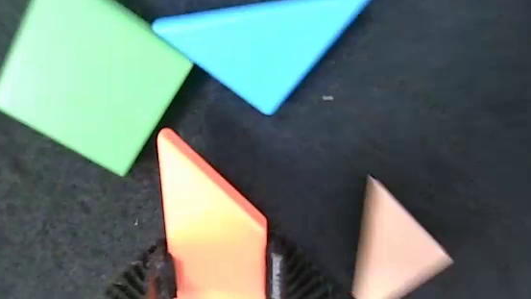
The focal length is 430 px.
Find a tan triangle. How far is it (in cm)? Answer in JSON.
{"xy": [396, 247], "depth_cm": 13.7}
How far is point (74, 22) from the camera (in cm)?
10.4
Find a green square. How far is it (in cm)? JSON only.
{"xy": [88, 84], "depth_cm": 11.0}
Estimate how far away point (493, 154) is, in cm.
13.1
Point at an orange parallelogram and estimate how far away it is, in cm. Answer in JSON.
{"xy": [212, 229], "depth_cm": 12.1}
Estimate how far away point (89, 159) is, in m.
0.13
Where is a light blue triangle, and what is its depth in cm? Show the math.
Location: (266, 39)
Edge pixels: (261, 3), (277, 107)
Apparent size = sqrt((277 - 261)**2 + (107 - 3)**2) = 105 px
Physical size ~ 2.6 cm
Distance = focal length * physical size / apparent size = 430 * 2.6 / 105 = 10.6 cm
